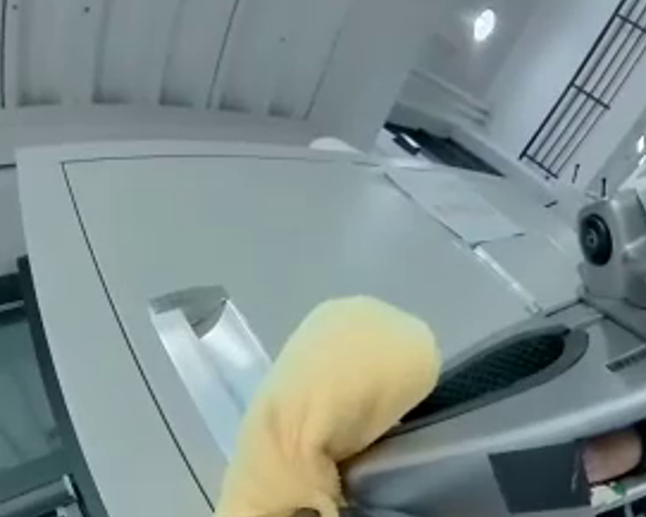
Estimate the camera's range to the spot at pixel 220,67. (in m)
1.349m.

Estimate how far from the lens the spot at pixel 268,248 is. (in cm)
23.3cm.

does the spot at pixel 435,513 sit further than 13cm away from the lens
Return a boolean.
False

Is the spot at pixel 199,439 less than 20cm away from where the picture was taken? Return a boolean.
True

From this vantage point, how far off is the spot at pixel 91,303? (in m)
0.151m.

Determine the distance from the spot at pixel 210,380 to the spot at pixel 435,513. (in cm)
10.3cm.

